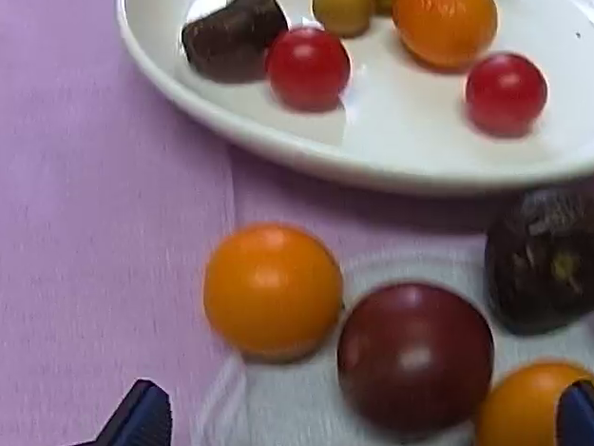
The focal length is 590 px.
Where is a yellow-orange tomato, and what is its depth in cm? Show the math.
Location: (273, 287)
Opposite edges: (203, 292), (341, 292)
Apparent size = 341 - 203 = 138 px
Actual size ≈ 3.7 cm
Depth = focal length * actual size / apparent size = 590 * 3.7 / 138 = 15.8 cm
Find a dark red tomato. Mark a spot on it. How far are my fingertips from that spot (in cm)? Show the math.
Where the fingertips would meet: at (360, 390), depth ≈ 13.1 cm
Dark red tomato: at (310, 60), depth ≈ 20.4 cm
Forward = object depth - fingertip depth = 20.4 - 13.1 = 7.3 cm
Right of the fingertips ≈ -1.8 cm
Down from the fingertips ≈ -9.9 cm
Straight-line distance = sqrt(forward^2 + right^2 + down^2) = sqrt(7.3^2 + (-1.8)^2 + (-9.9)^2) = 12.4 cm
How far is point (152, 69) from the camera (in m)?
0.18
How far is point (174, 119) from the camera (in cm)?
22.1
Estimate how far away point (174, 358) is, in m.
0.17
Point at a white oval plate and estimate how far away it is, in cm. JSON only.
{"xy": [573, 13], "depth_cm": 28.5}
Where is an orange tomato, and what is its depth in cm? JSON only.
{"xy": [442, 13], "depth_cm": 22.1}
